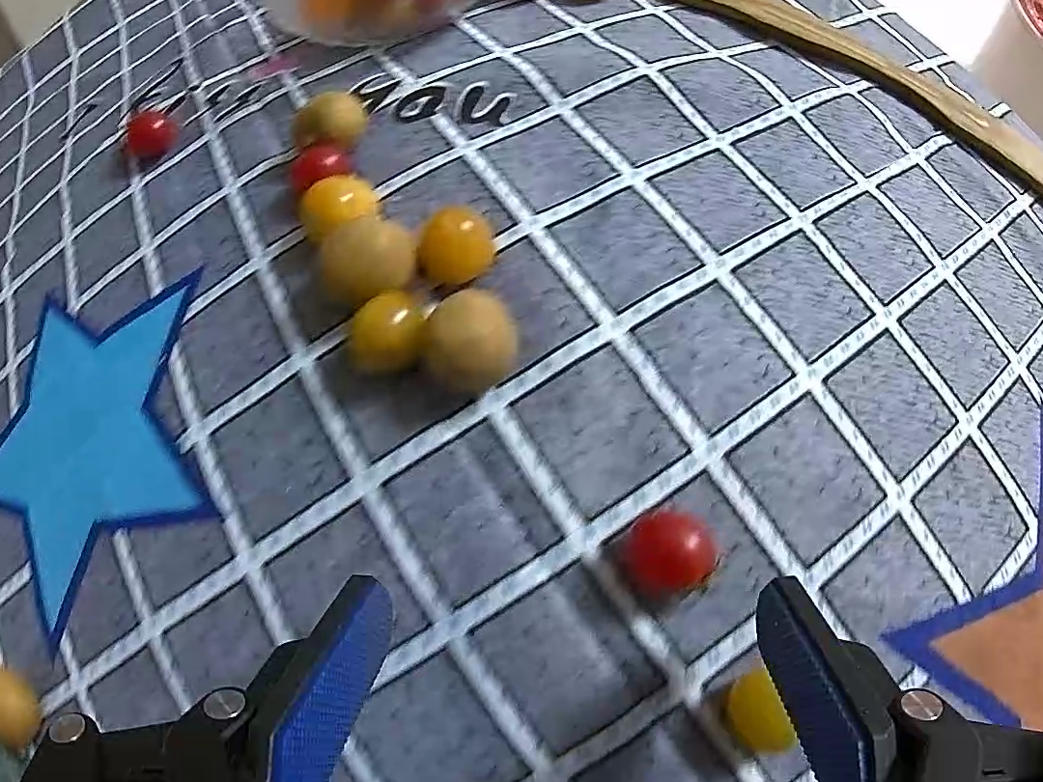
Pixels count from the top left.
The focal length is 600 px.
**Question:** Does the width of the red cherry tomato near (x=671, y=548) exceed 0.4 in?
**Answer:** Yep

